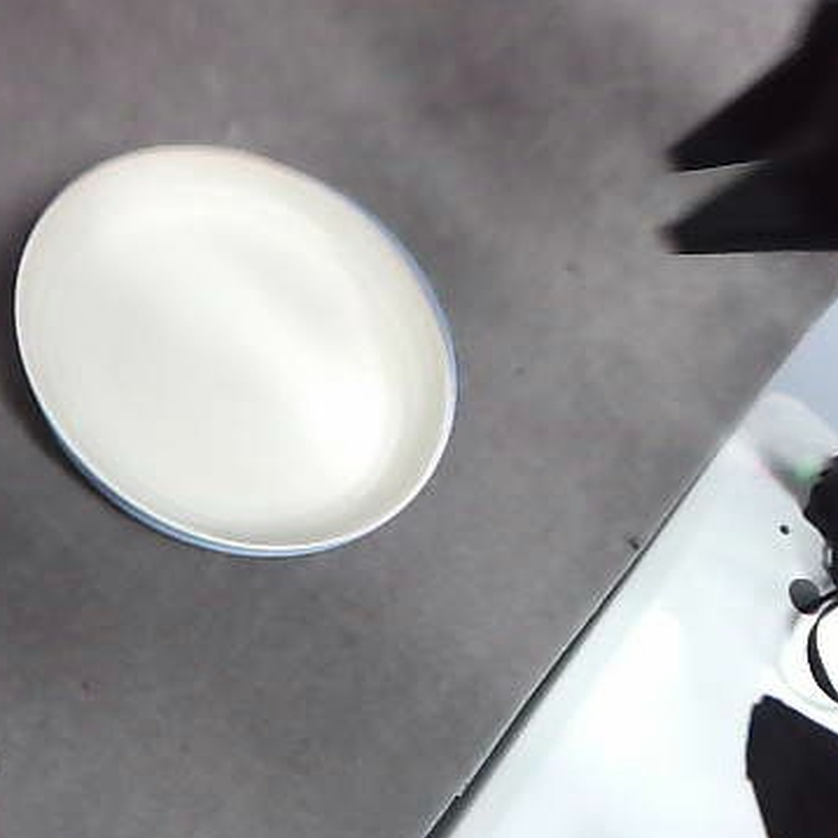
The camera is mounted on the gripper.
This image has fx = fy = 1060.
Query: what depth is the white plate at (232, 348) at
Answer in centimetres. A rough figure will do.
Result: 50 cm.
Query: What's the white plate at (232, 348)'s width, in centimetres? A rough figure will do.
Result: 21 cm.
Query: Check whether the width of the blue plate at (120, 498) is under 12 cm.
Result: No.
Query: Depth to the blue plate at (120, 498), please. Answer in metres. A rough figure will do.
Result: 0.44 m.
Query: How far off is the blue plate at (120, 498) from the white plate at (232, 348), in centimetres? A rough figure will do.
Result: 10 cm.
